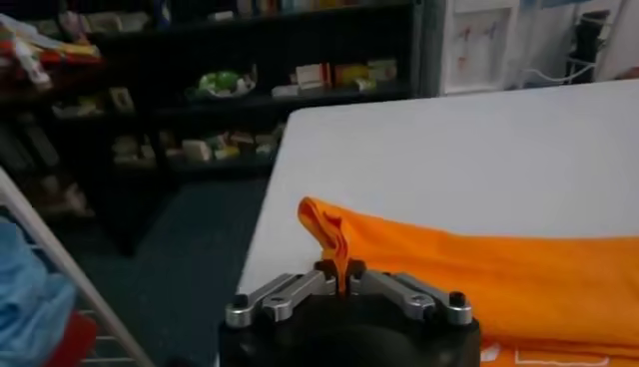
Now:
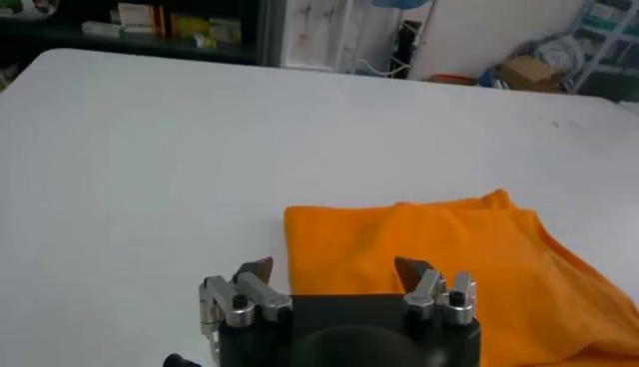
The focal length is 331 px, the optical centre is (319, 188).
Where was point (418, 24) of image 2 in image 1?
[605, 13]
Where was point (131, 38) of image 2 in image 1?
[306, 93]
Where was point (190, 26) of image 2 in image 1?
[351, 73]
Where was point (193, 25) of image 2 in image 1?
[354, 72]
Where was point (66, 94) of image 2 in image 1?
[315, 143]
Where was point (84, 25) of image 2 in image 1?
[273, 90]
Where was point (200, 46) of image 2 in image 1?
[362, 89]
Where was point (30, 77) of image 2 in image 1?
[288, 134]
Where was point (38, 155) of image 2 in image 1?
[317, 191]
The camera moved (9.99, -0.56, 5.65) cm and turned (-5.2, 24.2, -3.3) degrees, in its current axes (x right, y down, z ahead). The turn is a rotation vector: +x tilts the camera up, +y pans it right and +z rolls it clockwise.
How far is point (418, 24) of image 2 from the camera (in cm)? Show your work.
Match in image 1: (605, 13)
Lens distortion: small
Corrected for the turn = (605, 13) rotated by (5.2, -24.2, 3.3) degrees = (433, 27)
Parallax in x = 433 - 418 = 15 px
Pixels from centre = 433 - 319 = 114 px
Depth = (focal length × move right - pixels from centre × move ahead) / parallax = (331 × 9.99 - 114 × 5.65) / 15 = (3306.69 - 644.1) / 15 = 2662.59 / 15 = 177.5 cm
